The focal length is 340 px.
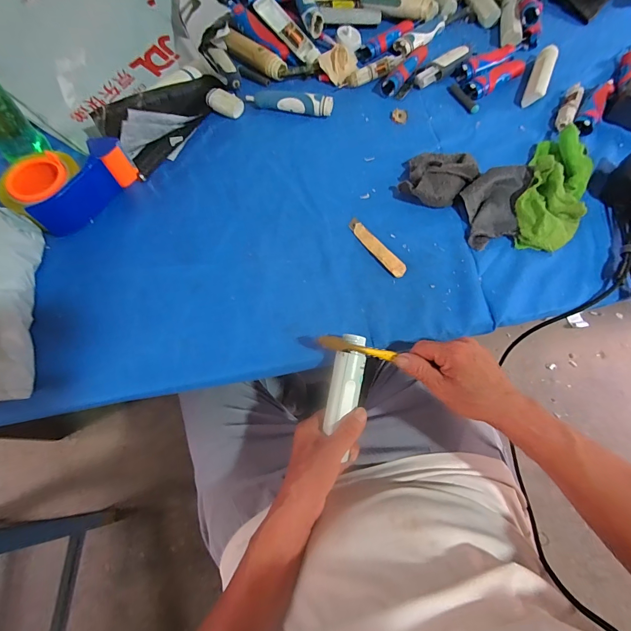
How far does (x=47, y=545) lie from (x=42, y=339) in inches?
33.67

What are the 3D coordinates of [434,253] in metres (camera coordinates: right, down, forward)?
(0.164, -0.086, 0.470)

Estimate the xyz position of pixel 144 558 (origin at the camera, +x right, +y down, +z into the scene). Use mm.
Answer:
(-435, 618, 865)

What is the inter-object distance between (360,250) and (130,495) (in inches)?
36.39

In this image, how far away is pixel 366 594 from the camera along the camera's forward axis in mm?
274

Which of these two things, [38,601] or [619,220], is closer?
[619,220]

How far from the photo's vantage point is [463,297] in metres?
0.446

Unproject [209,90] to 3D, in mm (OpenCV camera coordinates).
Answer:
(-172, -365, 554)

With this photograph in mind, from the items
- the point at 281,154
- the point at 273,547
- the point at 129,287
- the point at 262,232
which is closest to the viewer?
the point at 273,547

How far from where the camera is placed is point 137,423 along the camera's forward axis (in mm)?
1008

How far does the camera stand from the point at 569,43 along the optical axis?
66.4 cm

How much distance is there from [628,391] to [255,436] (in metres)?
1.150

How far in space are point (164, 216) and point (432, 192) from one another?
383 mm

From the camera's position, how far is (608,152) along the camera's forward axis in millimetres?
539

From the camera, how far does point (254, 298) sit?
44.5cm

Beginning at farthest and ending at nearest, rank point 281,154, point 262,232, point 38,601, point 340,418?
point 38,601 > point 281,154 > point 262,232 > point 340,418

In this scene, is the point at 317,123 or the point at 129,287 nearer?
the point at 129,287

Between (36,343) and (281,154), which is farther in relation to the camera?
(281,154)

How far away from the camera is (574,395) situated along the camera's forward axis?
100.5 centimetres

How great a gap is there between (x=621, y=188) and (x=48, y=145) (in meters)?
0.839

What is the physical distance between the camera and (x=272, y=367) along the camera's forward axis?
0.418 m

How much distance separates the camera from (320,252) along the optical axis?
47.0cm

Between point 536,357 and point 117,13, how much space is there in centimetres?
129.9
